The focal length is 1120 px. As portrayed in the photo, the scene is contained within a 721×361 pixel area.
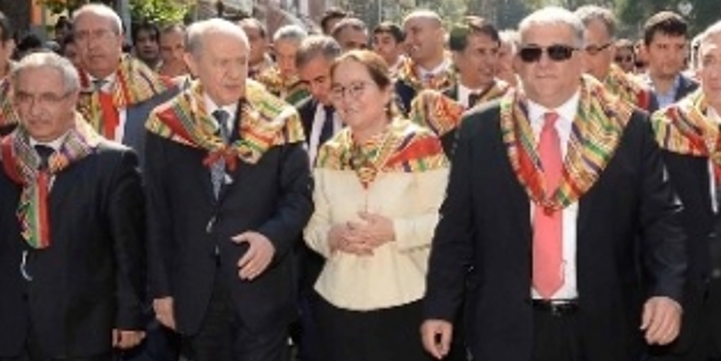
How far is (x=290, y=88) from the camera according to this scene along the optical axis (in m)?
7.27

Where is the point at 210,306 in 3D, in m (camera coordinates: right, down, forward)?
(-0.62, 0.52, 4.71)

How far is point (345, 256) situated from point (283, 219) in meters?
0.29

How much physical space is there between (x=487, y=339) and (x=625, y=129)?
0.92m

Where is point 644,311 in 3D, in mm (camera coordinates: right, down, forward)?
(1045, 484, 4033)

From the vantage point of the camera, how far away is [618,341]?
4.03m

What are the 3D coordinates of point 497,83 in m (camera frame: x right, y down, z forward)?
(0.82, -0.58, 6.70)

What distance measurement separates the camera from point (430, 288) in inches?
164

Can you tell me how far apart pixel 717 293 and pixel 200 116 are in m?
2.20

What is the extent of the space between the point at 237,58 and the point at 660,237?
1.91 meters

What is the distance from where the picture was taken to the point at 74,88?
4.72 metres

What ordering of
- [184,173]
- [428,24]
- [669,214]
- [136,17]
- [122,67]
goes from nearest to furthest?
[669,214] → [184,173] → [122,67] → [428,24] → [136,17]

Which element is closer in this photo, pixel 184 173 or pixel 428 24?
pixel 184 173

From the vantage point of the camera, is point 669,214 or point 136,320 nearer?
point 669,214

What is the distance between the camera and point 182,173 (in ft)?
15.5

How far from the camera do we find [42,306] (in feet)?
15.4

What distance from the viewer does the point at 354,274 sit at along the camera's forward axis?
4.54m

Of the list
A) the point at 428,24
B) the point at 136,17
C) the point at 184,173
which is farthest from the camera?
the point at 136,17

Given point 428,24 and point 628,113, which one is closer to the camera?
point 628,113

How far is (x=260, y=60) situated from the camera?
880 cm

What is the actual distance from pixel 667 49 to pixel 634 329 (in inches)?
109

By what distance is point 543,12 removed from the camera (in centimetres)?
401

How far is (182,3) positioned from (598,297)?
3027 cm
